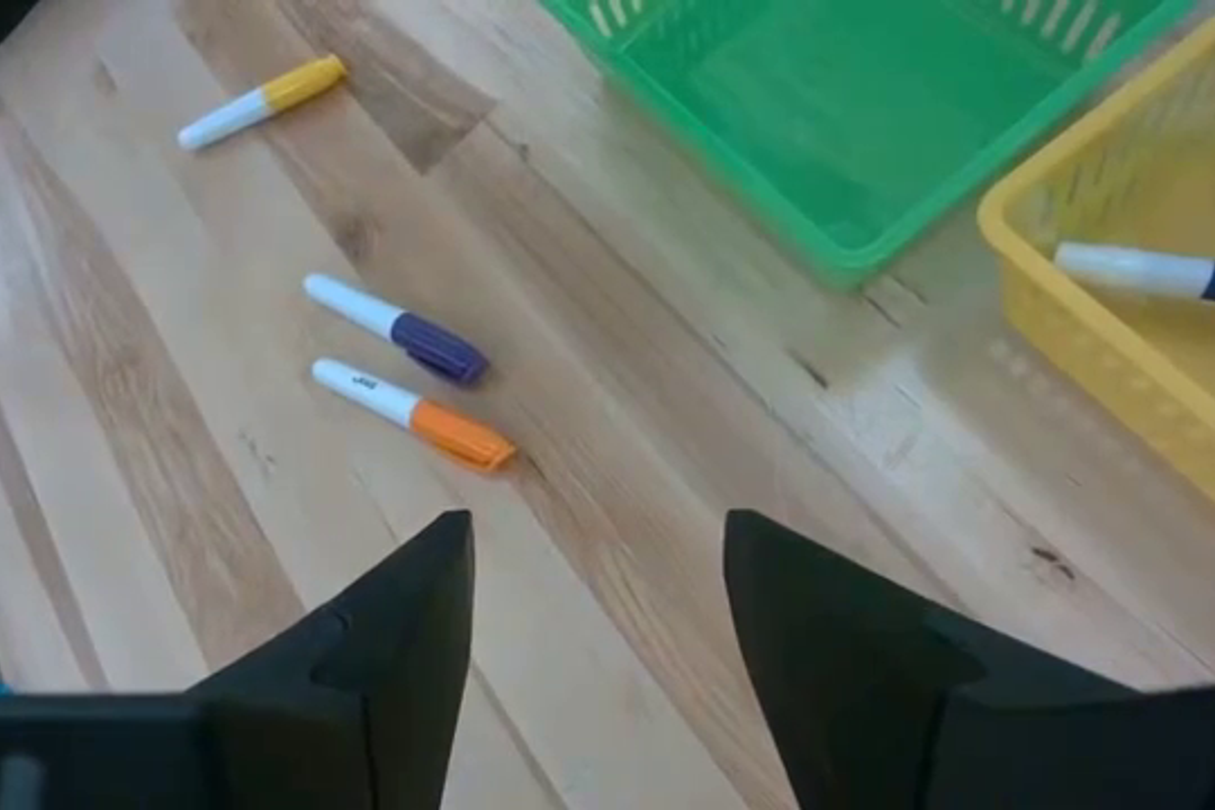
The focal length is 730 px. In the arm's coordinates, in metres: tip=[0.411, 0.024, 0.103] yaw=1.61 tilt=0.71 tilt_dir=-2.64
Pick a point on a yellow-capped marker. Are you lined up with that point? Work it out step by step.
Yellow-capped marker: pixel (298, 86)
Going straight down, the gripper lands at: (707, 568)
Gap right in the image ≈ -0.157 m
Gap up in the image ≈ 0.200 m
Image right, in the arm's axes = (cos(yaw), sin(yaw)) = (cos(1.61), sin(1.61)) = (-0.039, 0.999)
Image up, in the arm's axes = (-sin(yaw), cos(yaw)) = (-0.999, -0.039)
Move = gap right × image right + gap up × image up = -0.157 × (-0.039, 0.999) + 0.200 × (-0.999, -0.039) = (-0.194, -0.165) m
New position = tip + move = (0.411, 0.024) + (-0.194, -0.165) = (0.217, -0.141) m
Distance to move = √((-0.194)² + (-0.165)²) = 0.255 m
Lined up (within 0.02 m)? 0.255 ≥ 0.02, so no
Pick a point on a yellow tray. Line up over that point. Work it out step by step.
Yellow tray: pixel (1135, 181)
Going straight down, the gripper lands at: (707, 568)
Gap right in the image ≈ 0.113 m
Gap up in the image ≈ 0.093 m
Image right, in the arm's axes = (cos(yaw), sin(yaw)) = (cos(1.61), sin(1.61)) = (-0.039, 0.999)
Image up, in the arm's axes = (-sin(yaw), cos(yaw)) = (-0.999, -0.039)
Move = gap right × image right + gap up × image up = 0.113 × (-0.039, 0.999) + 0.093 × (-0.999, -0.039) = (-0.097, 0.109) m
New position = tip + move = (0.411, 0.024) + (-0.097, 0.109) = (0.314, 0.133) m
Distance to move = √((-0.097)² + 0.109²) = 0.146 m
Already lined up (within 0.02 m)? 0.146 ≥ 0.02, so no
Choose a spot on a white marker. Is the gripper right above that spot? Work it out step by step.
White marker: pixel (1159, 273)
Going straight down, the gripper lands at: (707, 568)
Gap right in the image ≈ 0.113 m
Gap up in the image ≈ 0.066 m
Image right, in the arm's axes = (cos(yaw), sin(yaw)) = (cos(1.61), sin(1.61)) = (-0.039, 0.999)
Image up, in the arm's axes = (-sin(yaw), cos(yaw)) = (-0.999, -0.039)
Move = gap right × image right + gap up × image up = 0.113 × (-0.039, 0.999) + 0.066 × (-0.999, -0.039) = (-0.070, 0.110) m
New position = tip + move = (0.411, 0.024) + (-0.070, 0.110) = (0.341, 0.134) m
Distance to move = √((-0.070)² + 0.110²) = 0.130 m
Lined up (within 0.02 m)? 0.130 ≥ 0.02, so no
